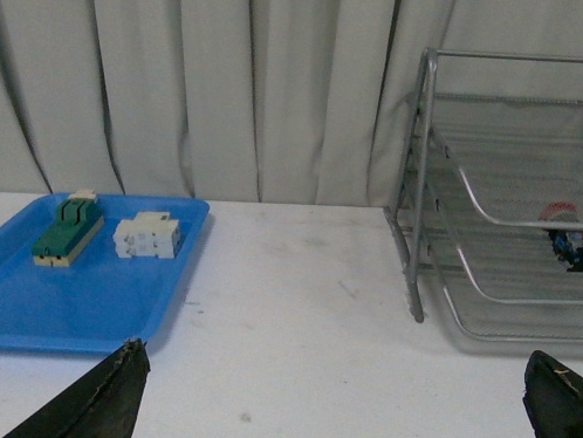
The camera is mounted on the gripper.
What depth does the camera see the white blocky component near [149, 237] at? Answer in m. 0.580
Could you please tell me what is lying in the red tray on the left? The tray is actually blue, and it holds a green and beige blocky part and a white blocky part.
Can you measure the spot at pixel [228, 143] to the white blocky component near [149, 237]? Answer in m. 0.206
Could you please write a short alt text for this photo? A white table with a tray of small blocky parts on the left and a metal wire rack on the right, in front of a pale curtain.
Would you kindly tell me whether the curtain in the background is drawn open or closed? The curtain is closed, hanging in folds across the whole background.
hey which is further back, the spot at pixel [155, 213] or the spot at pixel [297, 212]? spot at pixel [297, 212]
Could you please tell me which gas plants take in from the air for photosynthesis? Plants take in carbon dioxide for photosynthesis.
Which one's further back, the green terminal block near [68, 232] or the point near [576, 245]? green terminal block
